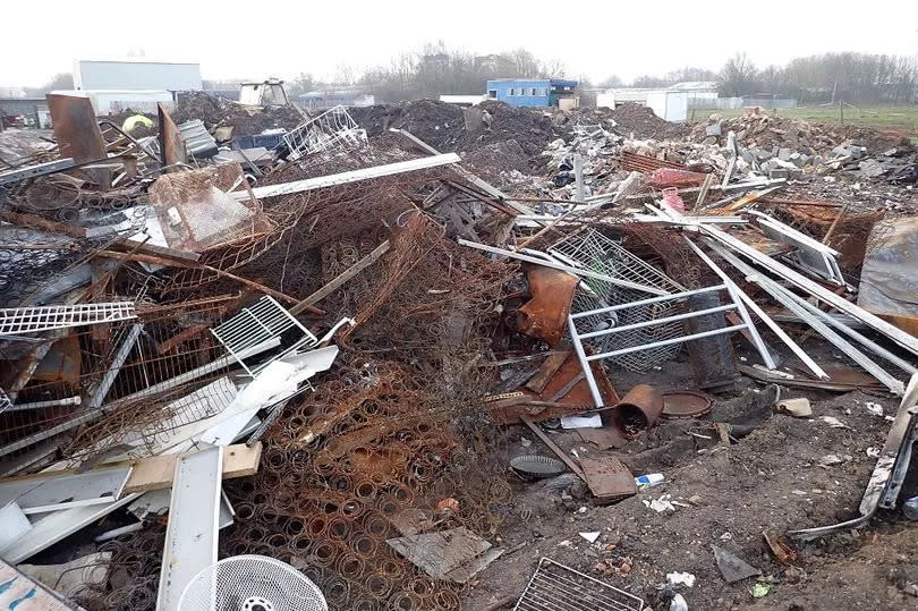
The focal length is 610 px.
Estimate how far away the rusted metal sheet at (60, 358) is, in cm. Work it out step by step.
Opposite edges: (73, 334), (73, 388)
Physical span ≈ 31.1 cm
Apparent span = 388 - 334 = 54 px
Distance = focal length * physical span / apparent span = 610 * 31.1 / 54 = 351.3 cm
